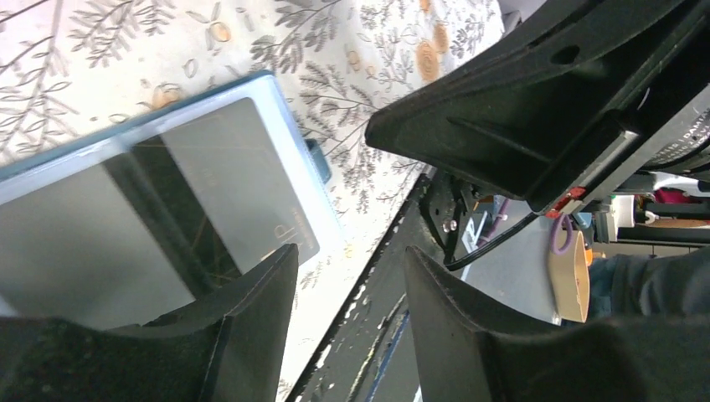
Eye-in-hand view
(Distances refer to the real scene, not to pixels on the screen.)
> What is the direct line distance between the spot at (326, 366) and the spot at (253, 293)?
Roughly 156 millimetres
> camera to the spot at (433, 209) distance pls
Roughly 312 millimetres
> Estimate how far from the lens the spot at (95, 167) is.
Roughly 126 millimetres
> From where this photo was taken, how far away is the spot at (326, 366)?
Roughly 225 millimetres
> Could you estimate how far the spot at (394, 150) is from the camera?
Roughly 160 millimetres
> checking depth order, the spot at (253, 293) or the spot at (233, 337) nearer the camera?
The spot at (233, 337)
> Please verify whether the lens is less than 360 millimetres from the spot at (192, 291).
Yes
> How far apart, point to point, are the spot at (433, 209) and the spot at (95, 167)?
Roughly 245 millimetres
